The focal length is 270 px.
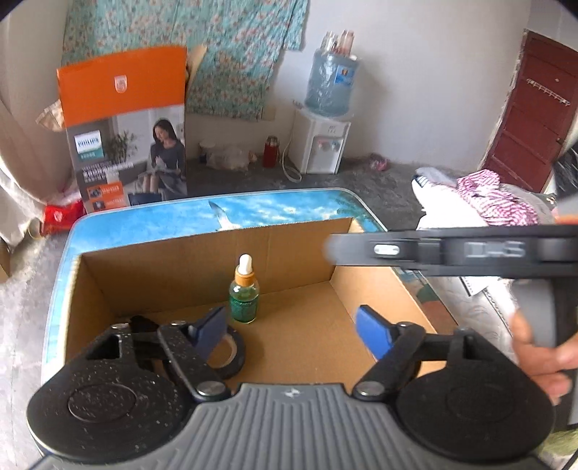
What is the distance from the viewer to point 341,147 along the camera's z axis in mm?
1578

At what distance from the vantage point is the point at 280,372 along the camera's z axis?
0.920ft

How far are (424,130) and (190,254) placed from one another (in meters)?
2.26

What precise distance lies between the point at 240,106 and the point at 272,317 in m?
1.47

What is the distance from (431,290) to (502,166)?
2.76 meters

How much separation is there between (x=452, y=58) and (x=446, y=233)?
236.3 centimetres

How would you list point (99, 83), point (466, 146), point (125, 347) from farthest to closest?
point (466, 146) → point (99, 83) → point (125, 347)

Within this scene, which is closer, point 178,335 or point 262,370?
point 178,335

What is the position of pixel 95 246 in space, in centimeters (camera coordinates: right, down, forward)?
(-32.4, -0.1, 36.1)

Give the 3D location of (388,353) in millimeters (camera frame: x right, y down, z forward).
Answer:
(31, 34, 77)

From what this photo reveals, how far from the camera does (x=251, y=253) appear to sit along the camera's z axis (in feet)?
0.98

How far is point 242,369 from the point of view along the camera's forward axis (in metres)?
0.28

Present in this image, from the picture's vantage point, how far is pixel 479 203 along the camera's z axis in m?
0.48

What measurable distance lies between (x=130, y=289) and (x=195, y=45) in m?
1.45

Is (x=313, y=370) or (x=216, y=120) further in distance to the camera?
(x=216, y=120)

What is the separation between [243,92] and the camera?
1.38 meters

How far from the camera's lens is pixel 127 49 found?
95.1 cm

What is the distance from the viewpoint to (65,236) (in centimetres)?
92.5

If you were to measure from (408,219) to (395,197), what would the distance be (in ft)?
0.73

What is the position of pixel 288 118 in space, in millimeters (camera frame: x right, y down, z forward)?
(-13, -823, 1588)

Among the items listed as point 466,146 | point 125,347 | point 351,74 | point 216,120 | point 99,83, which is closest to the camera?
point 125,347

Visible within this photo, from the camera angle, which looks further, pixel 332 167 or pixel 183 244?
pixel 332 167

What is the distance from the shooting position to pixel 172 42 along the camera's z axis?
3.380ft
